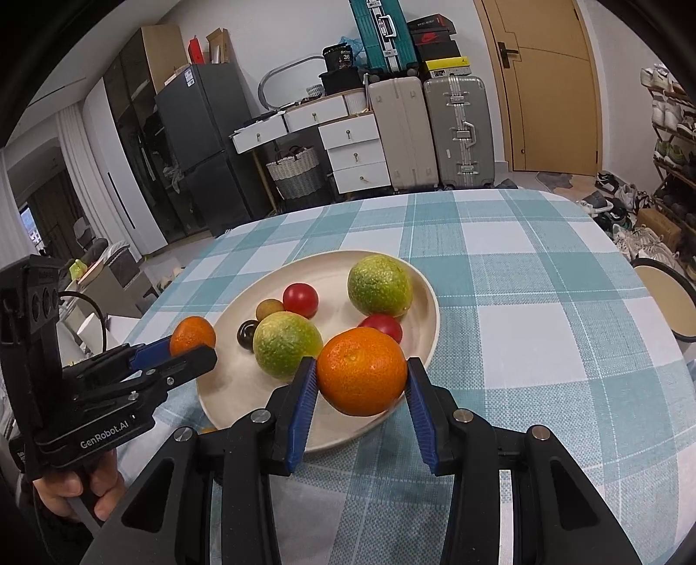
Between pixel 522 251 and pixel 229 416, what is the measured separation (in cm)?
31.0

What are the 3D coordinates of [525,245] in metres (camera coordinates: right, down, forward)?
(0.181, -0.060, 0.249)

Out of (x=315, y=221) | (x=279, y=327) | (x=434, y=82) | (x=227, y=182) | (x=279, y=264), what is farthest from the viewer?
(x=227, y=182)

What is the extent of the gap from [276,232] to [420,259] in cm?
27.8

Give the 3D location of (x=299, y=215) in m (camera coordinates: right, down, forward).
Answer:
(-0.113, -0.159, 0.473)

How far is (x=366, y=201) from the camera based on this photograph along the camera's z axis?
17.27 inches

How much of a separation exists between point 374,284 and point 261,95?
2233mm

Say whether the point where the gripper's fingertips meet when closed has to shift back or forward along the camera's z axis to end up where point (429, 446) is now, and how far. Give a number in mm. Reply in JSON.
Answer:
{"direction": "back", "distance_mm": 58}

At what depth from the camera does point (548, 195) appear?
32.9 cm

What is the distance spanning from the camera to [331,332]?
221mm

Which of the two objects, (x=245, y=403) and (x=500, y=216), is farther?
(x=500, y=216)

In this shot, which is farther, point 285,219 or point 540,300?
point 285,219

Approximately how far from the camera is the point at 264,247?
40.4cm

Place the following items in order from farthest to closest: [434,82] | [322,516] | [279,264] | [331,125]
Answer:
[331,125] → [434,82] → [279,264] → [322,516]

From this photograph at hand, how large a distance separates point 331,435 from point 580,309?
0.22 metres

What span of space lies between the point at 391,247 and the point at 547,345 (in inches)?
7.90

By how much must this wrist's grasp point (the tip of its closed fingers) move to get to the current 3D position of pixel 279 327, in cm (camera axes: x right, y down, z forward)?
(-5.4, -1.9, 3.8)

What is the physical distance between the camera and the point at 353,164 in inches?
59.85

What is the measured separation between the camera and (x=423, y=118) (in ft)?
4.02

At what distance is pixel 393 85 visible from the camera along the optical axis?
111.3 centimetres

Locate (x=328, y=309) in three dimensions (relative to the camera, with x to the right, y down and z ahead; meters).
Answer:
(-0.029, 0.008, 0.243)

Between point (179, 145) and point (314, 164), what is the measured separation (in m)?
1.17

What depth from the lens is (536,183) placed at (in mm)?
1440

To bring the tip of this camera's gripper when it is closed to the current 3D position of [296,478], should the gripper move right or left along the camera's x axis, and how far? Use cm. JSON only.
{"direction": "left", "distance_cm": 4.1}

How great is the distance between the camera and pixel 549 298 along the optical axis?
7.43 inches

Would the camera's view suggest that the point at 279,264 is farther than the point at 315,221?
No

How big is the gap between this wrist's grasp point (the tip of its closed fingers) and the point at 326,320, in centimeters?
11.0
